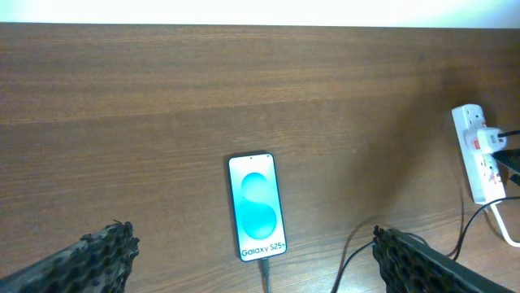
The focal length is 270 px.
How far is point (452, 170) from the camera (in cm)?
54.2
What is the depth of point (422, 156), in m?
0.526
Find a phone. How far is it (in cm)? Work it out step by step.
Position in the image: (255, 194)
Endpoints: (250, 155), (264, 257)
Span in pixels = √((264 − 250)² + (257 − 155)²) = 103 px
True span ≈ 15.7 cm
Depth = focal length × true span / span in pixels = 270 × 15.7 / 103 = 41.2 cm
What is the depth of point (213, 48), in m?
0.446
